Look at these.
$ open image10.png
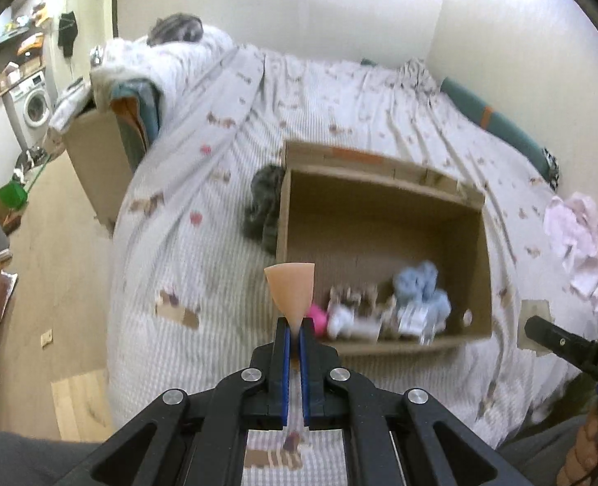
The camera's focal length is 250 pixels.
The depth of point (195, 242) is 0.355 meters.
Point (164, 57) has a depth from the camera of 0.451 meters.
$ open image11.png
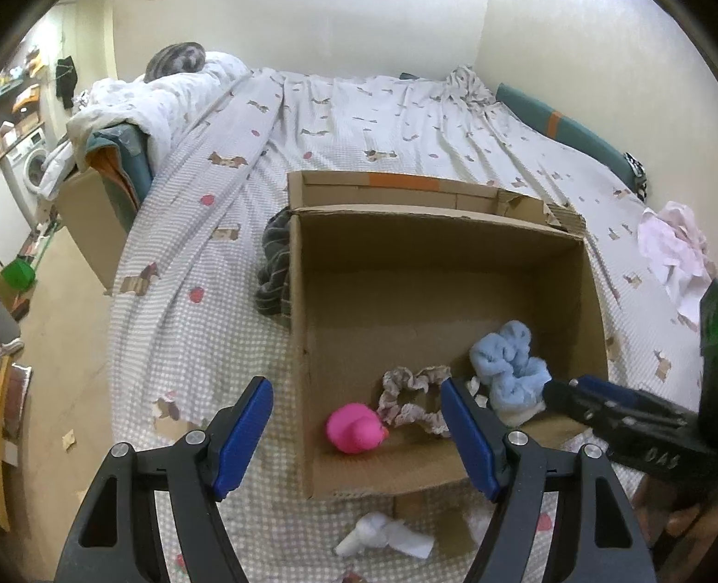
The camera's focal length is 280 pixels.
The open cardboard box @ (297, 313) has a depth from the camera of 0.166 meters.
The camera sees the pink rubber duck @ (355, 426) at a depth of 0.207 meters.
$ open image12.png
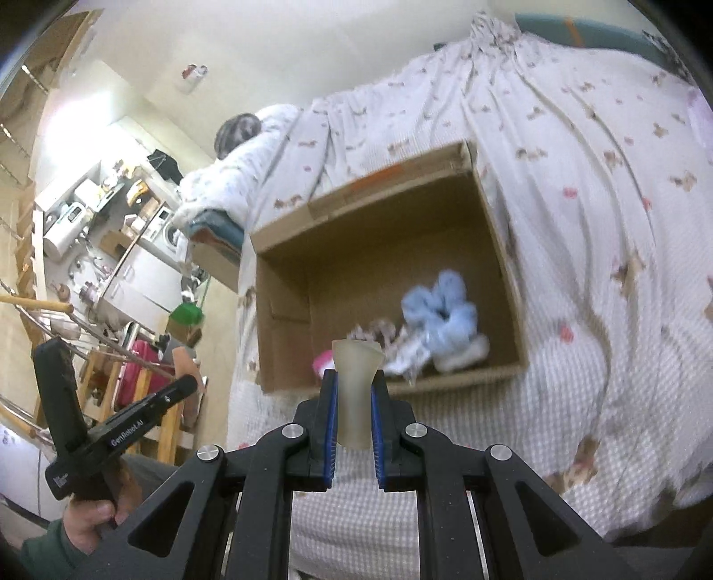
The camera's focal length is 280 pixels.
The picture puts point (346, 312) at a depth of 0.377 meters.
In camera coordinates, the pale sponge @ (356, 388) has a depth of 0.123 meters.
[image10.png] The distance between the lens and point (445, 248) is 0.371 meters.
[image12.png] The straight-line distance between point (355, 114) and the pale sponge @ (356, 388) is 1.054 meters.
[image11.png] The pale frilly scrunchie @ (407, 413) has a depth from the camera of 0.229 meters.
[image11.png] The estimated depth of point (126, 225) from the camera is 0.374 meters.
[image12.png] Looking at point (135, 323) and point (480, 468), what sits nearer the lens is point (480, 468).
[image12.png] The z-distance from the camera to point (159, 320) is 2.125 meters.
